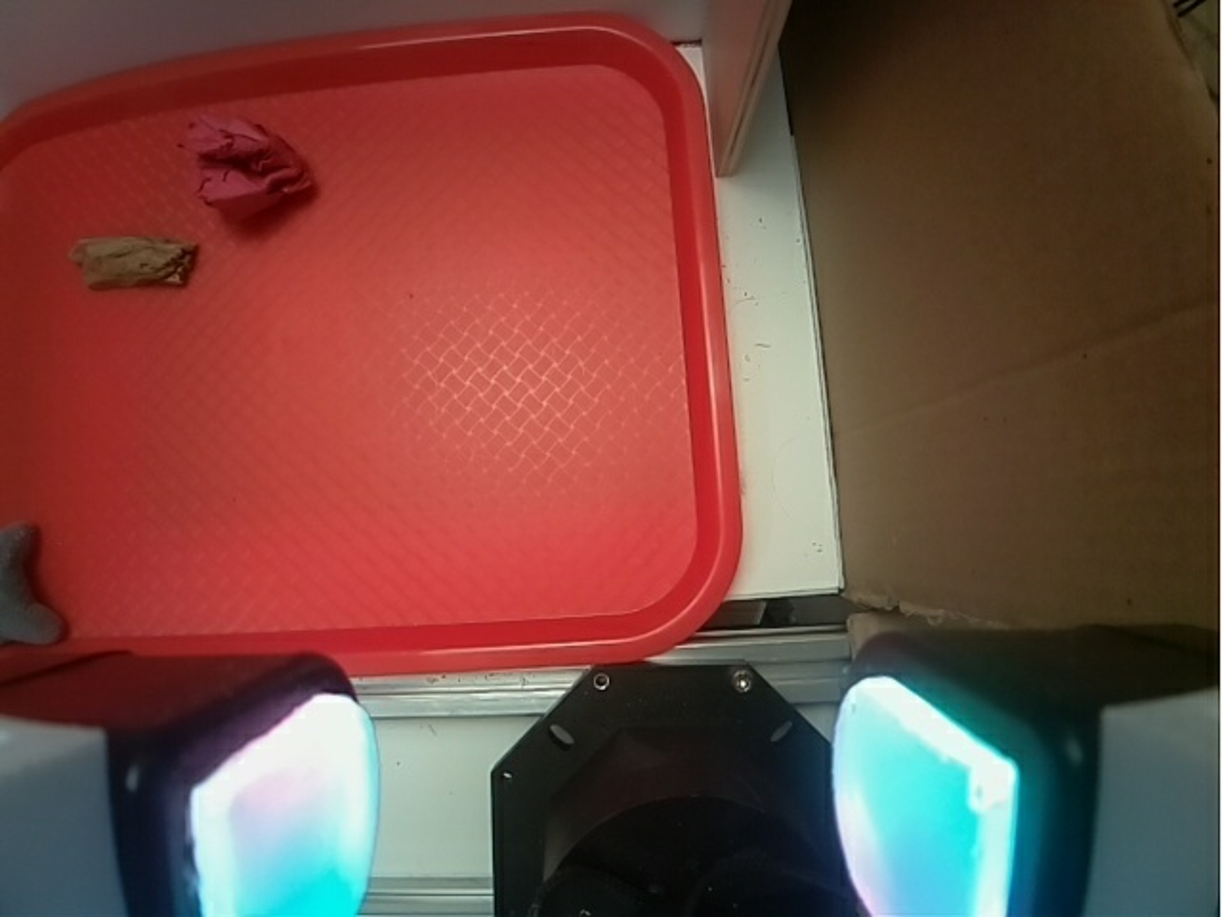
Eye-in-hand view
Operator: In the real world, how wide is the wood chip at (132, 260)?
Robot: 28 millimeters
